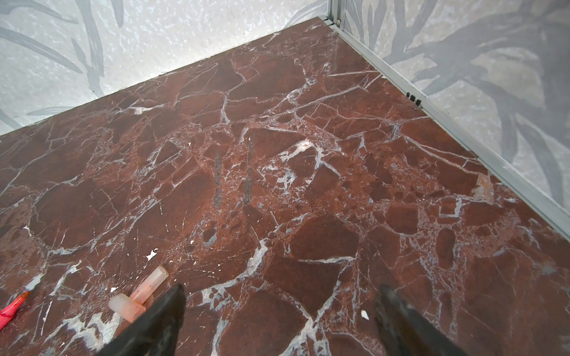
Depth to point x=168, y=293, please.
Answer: 8.4 cm.
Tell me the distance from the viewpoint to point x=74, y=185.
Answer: 32.8 cm.
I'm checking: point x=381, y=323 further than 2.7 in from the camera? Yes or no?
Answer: Yes.
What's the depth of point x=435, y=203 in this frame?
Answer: 22.0 cm.
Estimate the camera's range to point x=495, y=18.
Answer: 24.1 cm.
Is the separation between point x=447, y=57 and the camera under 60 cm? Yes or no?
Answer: Yes.
